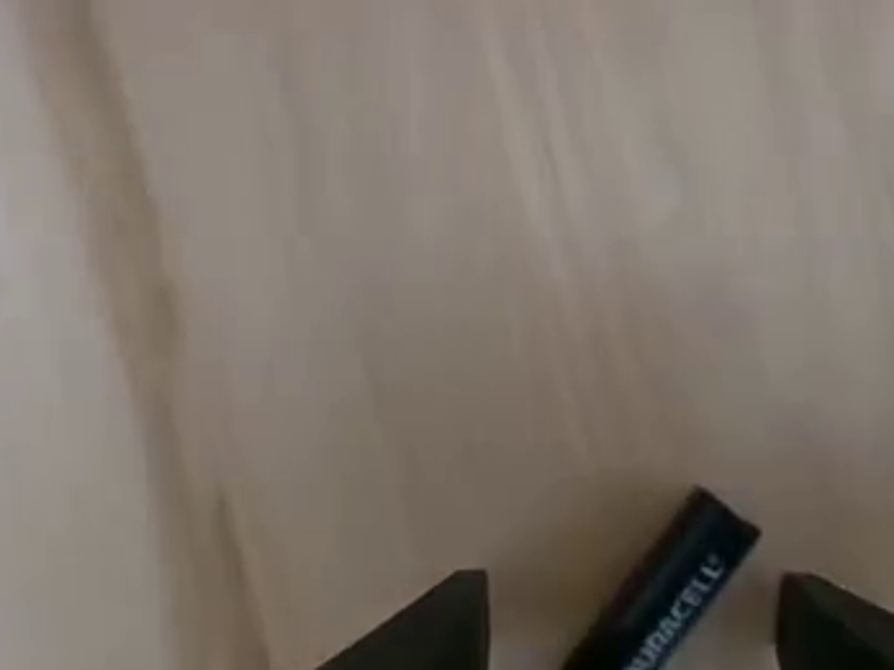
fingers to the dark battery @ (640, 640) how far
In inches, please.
0.2 inches

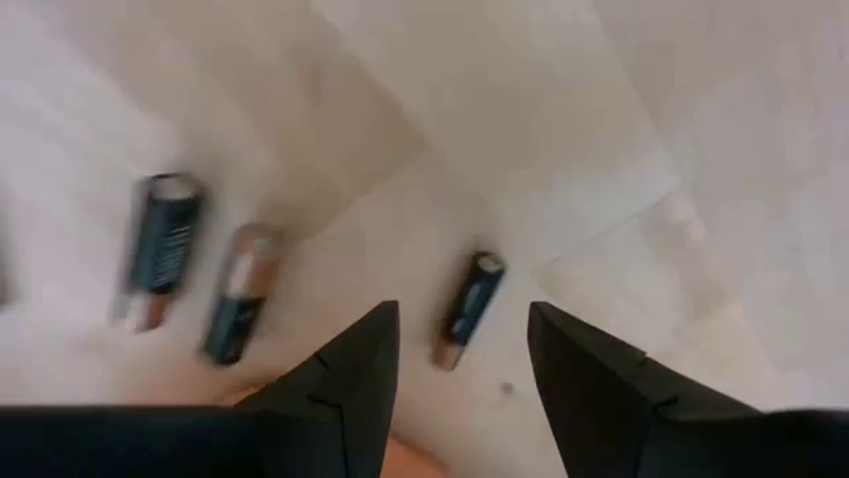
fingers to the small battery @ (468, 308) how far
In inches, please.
0.9 inches

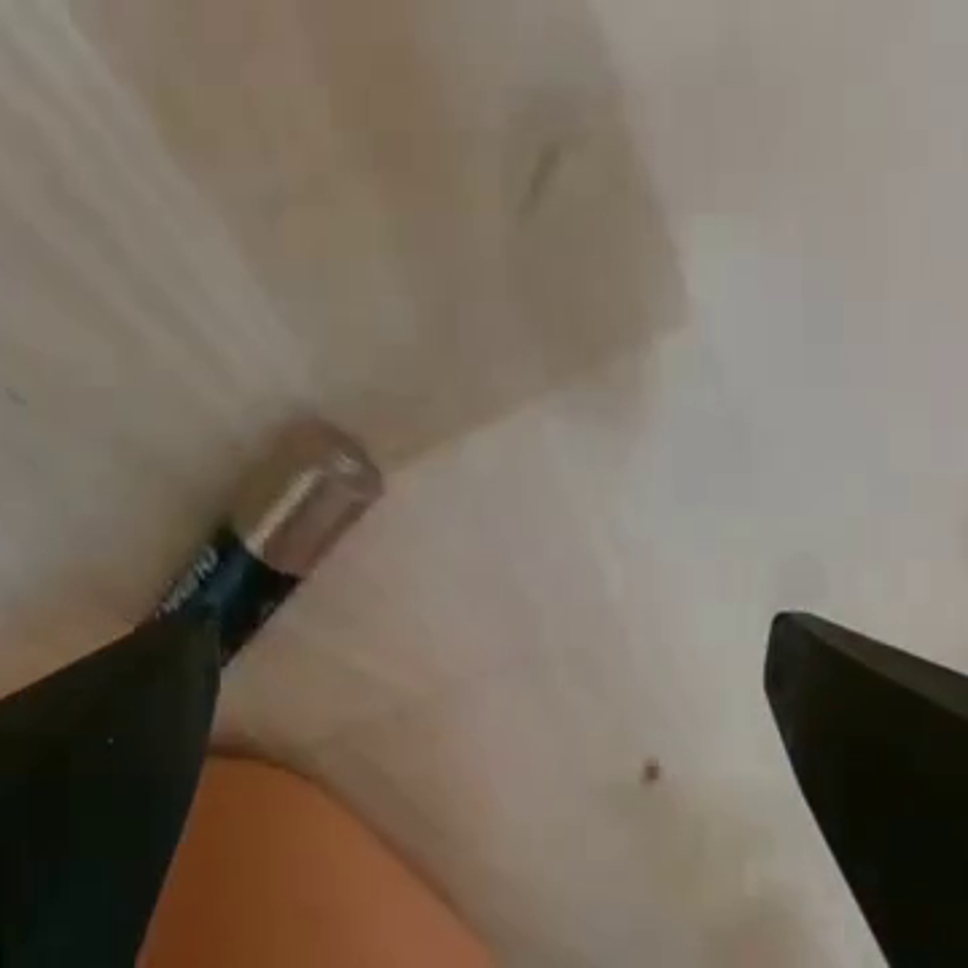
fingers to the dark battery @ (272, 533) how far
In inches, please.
1.3 inches

